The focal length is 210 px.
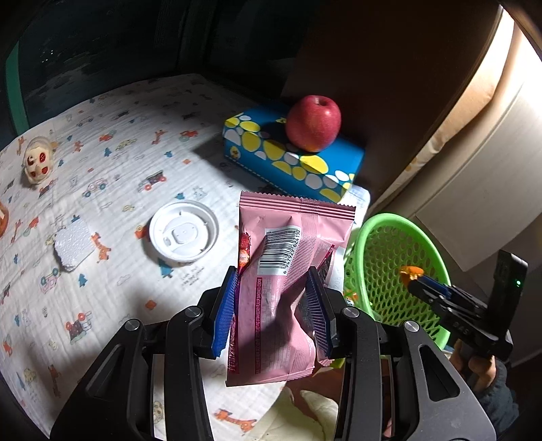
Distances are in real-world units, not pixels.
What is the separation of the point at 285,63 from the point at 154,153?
1.376 ft

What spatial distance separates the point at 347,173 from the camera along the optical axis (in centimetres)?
29.9

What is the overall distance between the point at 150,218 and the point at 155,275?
3.48 inches

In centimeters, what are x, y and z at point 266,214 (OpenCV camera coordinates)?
(-0.4, -0.3, 12.8)

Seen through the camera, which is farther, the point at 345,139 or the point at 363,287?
the point at 345,139

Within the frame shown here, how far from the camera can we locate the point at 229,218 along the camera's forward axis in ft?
1.001

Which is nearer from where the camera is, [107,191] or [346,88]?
[107,191]

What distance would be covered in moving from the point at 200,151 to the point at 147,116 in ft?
0.664

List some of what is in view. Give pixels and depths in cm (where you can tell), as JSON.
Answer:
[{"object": "white lid", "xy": [183, 234], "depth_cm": 26.3}, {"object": "pink snack wrapper", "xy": [288, 271], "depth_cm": 11.2}, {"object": "blue dotted box", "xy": [291, 159], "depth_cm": 29.4}, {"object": "printed cloth", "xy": [102, 163], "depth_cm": 28.8}, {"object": "small doll", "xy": [37, 163]}, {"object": "green basket", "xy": [390, 224], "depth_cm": 33.9}]

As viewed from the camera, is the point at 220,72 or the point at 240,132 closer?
the point at 240,132

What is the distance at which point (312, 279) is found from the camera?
103mm

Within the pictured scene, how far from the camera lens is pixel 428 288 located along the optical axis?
18.3 cm

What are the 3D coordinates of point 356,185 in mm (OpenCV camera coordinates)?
(185, -75, 432)

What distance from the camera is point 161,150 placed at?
345 mm

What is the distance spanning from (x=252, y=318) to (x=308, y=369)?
5.1cm

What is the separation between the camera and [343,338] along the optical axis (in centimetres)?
6.7

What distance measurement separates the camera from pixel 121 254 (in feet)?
0.733

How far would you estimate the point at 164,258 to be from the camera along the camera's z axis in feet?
0.797
